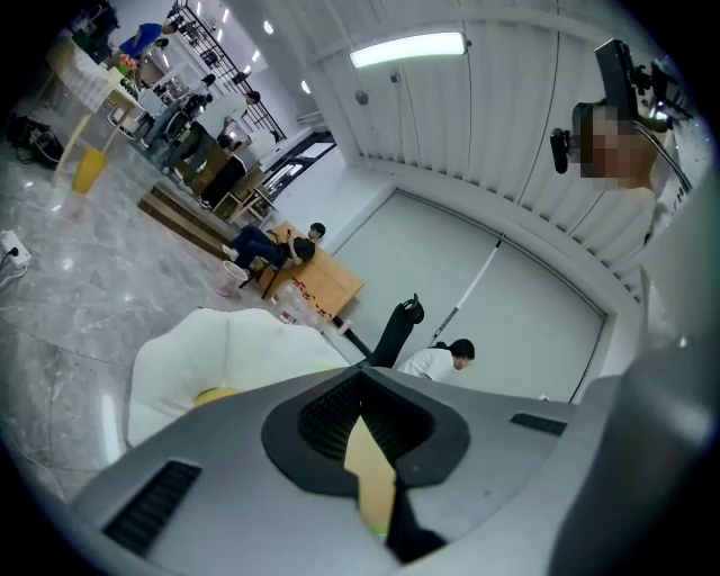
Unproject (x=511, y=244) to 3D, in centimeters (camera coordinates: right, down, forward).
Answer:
(177.7, -44.7, 153.7)

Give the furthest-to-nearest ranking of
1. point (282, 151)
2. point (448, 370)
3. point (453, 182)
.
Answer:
point (282, 151), point (453, 182), point (448, 370)

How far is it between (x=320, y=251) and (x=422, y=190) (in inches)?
63.75

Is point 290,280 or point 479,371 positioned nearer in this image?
point 479,371

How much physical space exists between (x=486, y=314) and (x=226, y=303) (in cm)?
240.2

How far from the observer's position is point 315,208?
8.543 feet

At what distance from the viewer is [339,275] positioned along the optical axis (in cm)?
187.1

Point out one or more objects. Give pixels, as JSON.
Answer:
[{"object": "book", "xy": [368, 466]}]

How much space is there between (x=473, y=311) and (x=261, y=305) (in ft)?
7.34

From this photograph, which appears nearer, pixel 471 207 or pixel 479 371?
pixel 479 371

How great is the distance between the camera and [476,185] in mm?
1656

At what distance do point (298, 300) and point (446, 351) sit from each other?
1329 millimetres

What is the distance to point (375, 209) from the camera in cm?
237.3

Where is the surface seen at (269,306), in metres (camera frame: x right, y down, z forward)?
(-0.941, 0.249, 1.702)

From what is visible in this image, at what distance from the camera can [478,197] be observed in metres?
1.64

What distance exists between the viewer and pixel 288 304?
1.58 m

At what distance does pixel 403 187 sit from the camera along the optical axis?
230.1cm

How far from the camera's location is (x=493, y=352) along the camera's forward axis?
50.35 inches
